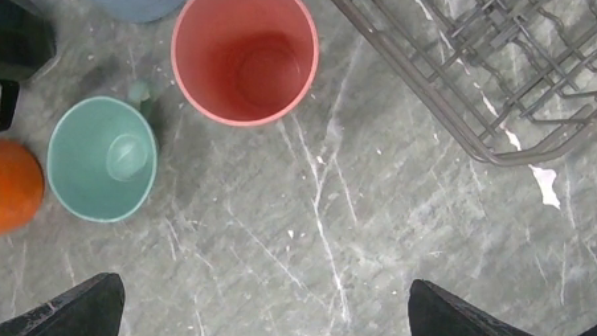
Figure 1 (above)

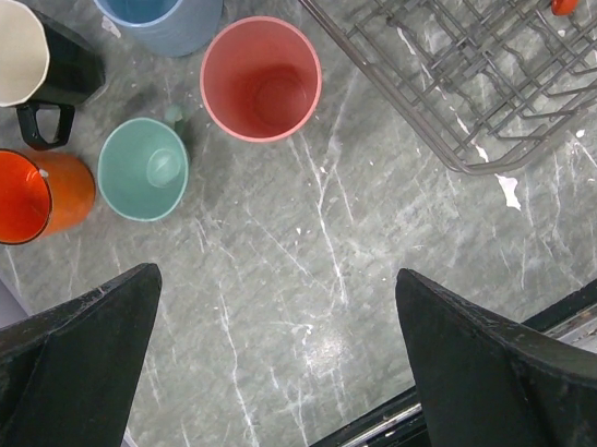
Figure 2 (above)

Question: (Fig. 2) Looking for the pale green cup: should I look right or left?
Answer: left

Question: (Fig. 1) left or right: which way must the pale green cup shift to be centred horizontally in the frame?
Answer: right

